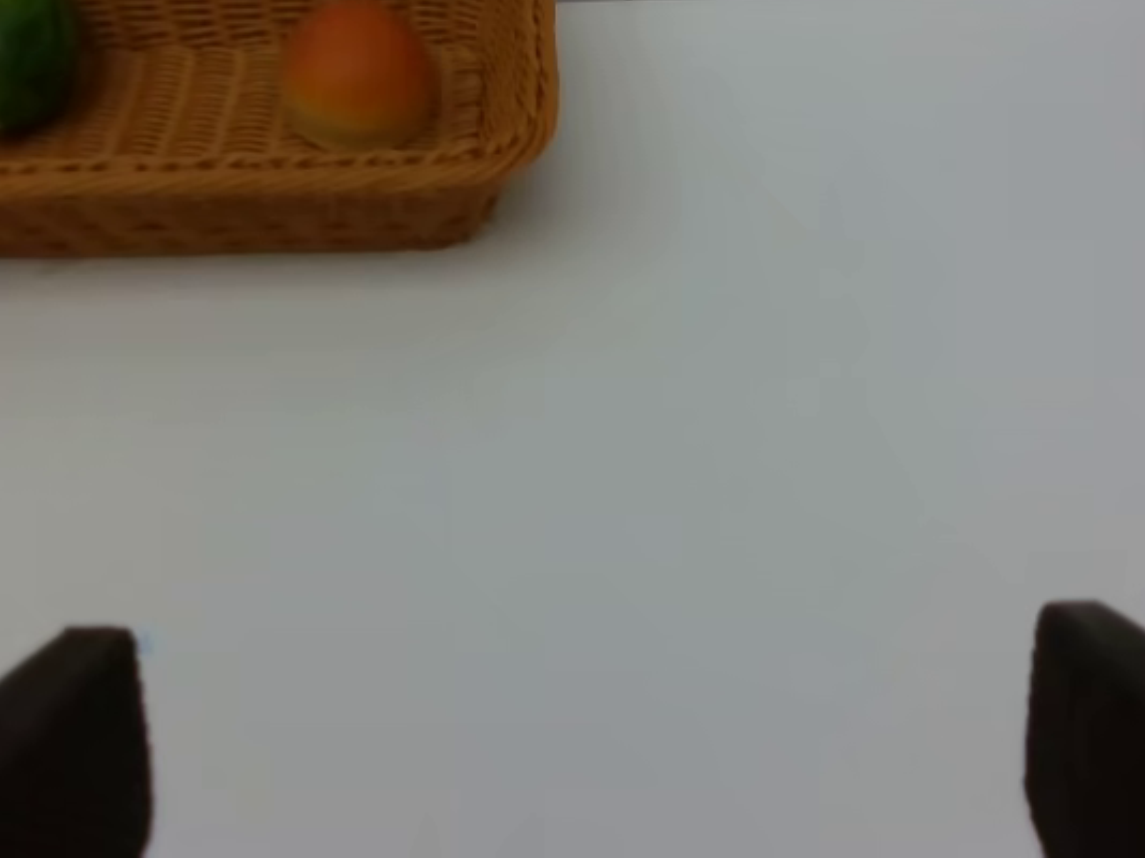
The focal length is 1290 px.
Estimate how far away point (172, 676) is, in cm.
40.8
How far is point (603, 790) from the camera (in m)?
0.378
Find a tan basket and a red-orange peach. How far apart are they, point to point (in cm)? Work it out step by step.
Tan basket: pixel (166, 129), depth ≈ 58.7 cm
Red-orange peach: pixel (361, 80), depth ≈ 54.1 cm
Difference in the image plane ≈ 9.5 cm
Depth difference = 58.7 − 54.1 = 4.6 cm
Straight-line distance = √(difference in the image plane² + depth difference²) = √(9.5² + 4.6²) = 10.6 cm
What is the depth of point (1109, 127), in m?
0.586
